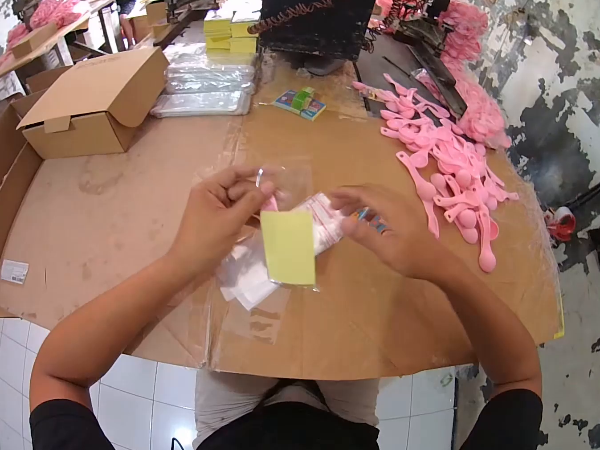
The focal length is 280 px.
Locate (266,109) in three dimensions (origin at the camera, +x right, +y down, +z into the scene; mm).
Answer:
(-64, -230, 508)

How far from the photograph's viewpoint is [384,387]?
42.05 inches

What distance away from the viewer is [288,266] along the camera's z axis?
0.317 m

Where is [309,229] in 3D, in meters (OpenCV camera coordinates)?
(0.010, 0.005, 0.297)

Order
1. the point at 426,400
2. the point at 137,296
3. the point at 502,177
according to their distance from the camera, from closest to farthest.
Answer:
the point at 137,296 → the point at 502,177 → the point at 426,400

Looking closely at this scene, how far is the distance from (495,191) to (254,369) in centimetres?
57.0

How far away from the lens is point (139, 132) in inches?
17.28

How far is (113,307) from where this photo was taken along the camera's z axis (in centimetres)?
23.8

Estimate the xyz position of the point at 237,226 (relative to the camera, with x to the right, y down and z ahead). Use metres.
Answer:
(-0.063, 0.002, 0.275)

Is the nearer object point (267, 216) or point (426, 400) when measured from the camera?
point (267, 216)

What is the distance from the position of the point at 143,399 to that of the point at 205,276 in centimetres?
102.1

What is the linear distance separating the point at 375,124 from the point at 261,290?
410 mm

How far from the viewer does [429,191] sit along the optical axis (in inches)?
17.57

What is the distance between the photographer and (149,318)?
0.274 meters

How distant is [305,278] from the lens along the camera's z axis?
31.6 cm

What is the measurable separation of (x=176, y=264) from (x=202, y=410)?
0.405 meters

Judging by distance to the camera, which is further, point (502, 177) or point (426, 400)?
point (426, 400)

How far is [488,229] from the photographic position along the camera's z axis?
416 millimetres

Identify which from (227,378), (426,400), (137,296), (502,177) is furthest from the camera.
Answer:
(426,400)

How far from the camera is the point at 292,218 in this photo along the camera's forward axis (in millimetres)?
296

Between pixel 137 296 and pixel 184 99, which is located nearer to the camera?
pixel 137 296

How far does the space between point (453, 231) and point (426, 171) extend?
0.128 meters

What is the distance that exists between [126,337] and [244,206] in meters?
0.206
